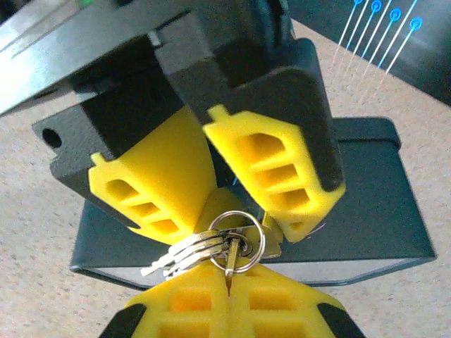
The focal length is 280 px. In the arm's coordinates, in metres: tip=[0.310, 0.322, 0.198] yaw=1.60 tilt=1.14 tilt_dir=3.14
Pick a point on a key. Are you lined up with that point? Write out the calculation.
Key: pixel (230, 264)
Where the gripper would land if lowered straight down: (230, 274)
Offset right in the picture ≈ -0.001 m
Offset up in the picture ≈ -0.001 m
Picture right, in the arm's axes = (cos(yaw), sin(yaw)) = (cos(1.60), sin(1.60)) = (-0.029, 1.000)
Picture up, in the arm's axes = (-sin(yaw), cos(yaw)) = (-1.000, -0.029)
Move = offset right * picture right + offset up * picture up = -0.001 * (-0.029, 1.000) + (-0.001) * (-1.000, -0.029) = (0.001, -0.001) m
Goal = tip + move = (0.310, 0.322) + (0.001, -0.001) = (0.311, 0.321) m
Length of the move = sqrt(0.001^2 + (-0.001)^2) = 0.001 m
Lined up (within 0.02 m)? 0.001 < 0.02, so yes
